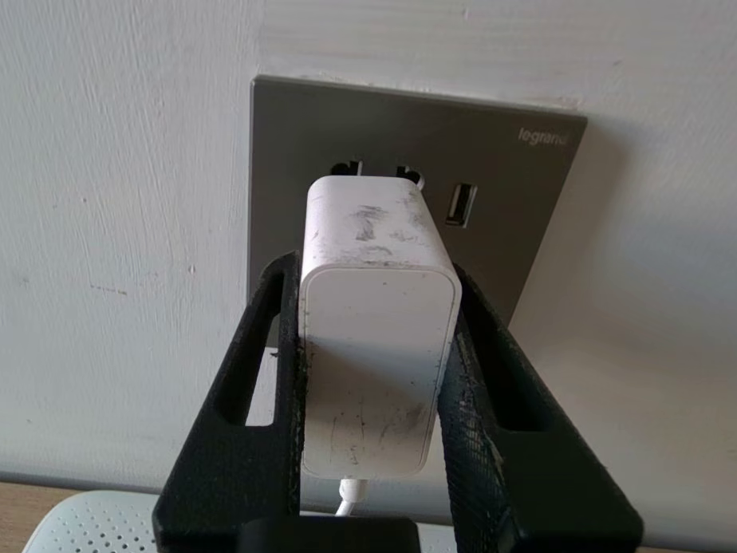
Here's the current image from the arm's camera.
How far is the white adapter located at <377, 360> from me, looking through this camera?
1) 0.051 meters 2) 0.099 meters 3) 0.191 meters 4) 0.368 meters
2)
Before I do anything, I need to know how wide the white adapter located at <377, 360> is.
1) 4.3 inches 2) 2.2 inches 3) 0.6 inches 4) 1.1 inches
4)
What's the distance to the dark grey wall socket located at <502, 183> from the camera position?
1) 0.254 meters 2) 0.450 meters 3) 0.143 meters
3)
